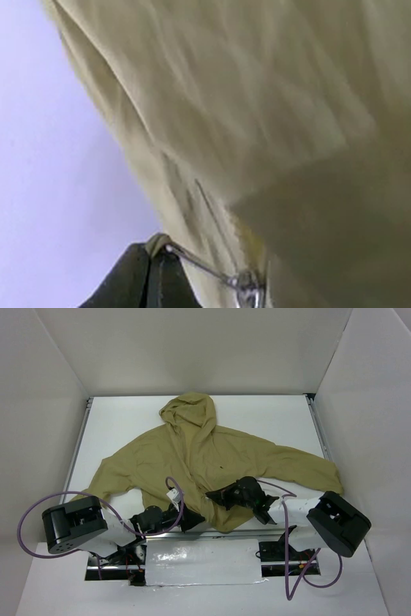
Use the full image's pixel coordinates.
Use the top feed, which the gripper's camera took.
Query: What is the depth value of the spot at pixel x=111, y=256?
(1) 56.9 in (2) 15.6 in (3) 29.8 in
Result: 3
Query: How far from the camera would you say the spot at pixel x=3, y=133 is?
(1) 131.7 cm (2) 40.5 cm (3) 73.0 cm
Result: 3
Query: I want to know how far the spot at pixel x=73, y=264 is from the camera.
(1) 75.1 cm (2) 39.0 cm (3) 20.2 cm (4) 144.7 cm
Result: 1
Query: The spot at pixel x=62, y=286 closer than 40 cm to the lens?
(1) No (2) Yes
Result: 1
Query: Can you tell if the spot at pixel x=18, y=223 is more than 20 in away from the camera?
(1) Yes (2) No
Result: 1
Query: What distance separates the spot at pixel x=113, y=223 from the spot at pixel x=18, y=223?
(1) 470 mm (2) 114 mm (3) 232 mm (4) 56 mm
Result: 2
